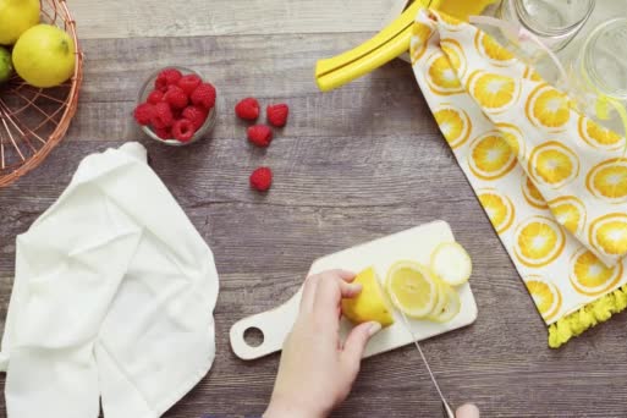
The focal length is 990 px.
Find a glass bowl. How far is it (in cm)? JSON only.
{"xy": [197, 133], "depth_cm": 103.1}
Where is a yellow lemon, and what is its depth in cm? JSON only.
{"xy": [44, 56], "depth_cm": 98.8}
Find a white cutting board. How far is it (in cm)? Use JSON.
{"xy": [357, 263], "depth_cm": 104.6}
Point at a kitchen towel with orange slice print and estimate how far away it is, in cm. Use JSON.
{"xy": [553, 179], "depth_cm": 101.2}
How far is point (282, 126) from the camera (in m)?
1.063
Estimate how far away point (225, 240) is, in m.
1.061
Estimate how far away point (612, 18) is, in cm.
99.1
